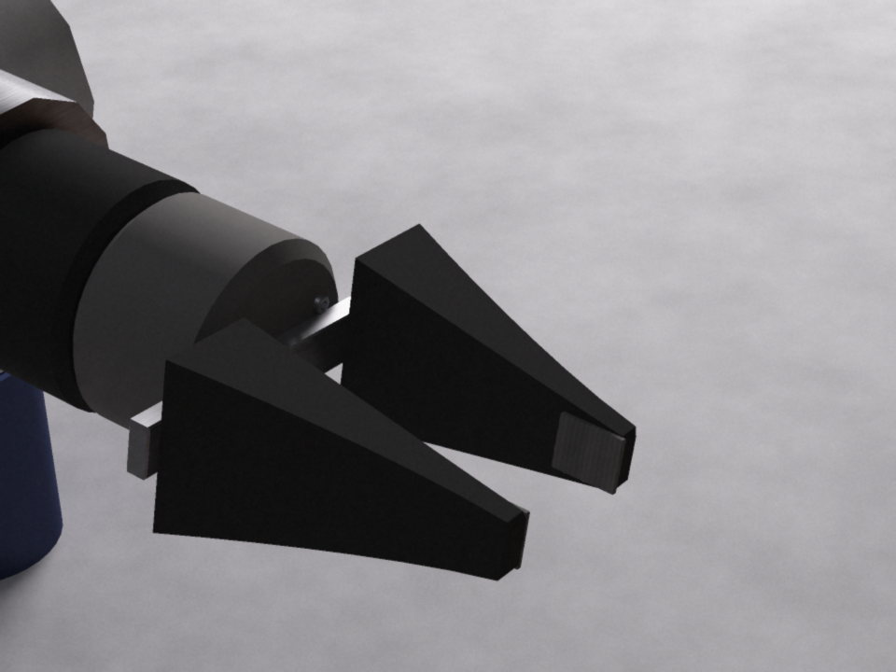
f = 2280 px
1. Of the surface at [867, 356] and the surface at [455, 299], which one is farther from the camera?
the surface at [867, 356]
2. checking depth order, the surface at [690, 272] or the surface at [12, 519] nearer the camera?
the surface at [12, 519]
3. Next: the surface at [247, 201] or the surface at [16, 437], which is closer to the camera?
the surface at [16, 437]
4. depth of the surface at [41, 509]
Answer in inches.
approximately 33.3 inches
